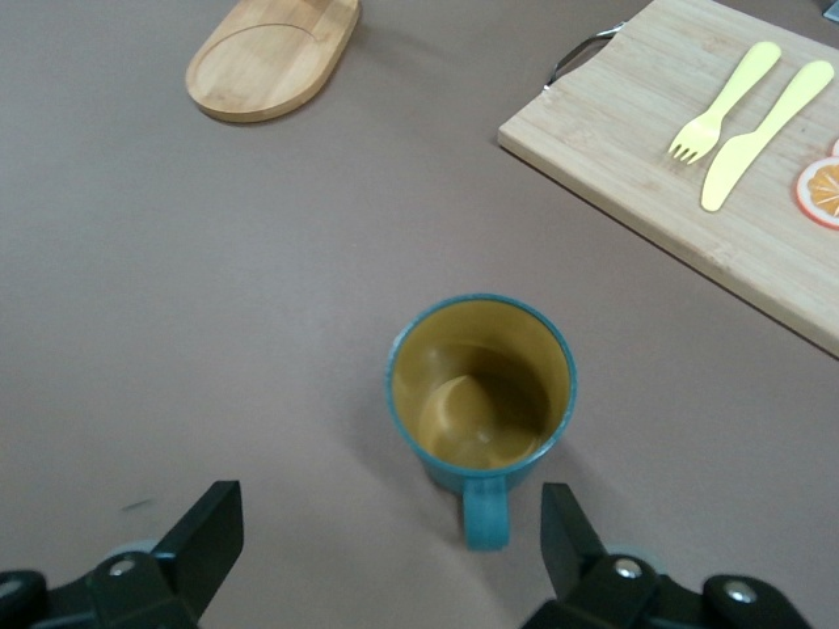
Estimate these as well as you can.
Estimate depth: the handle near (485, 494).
8.3 in

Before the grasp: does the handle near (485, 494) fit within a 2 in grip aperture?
yep

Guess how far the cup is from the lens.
12.5 in

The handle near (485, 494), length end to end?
1.1 in

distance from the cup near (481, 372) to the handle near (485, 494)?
4.5 in

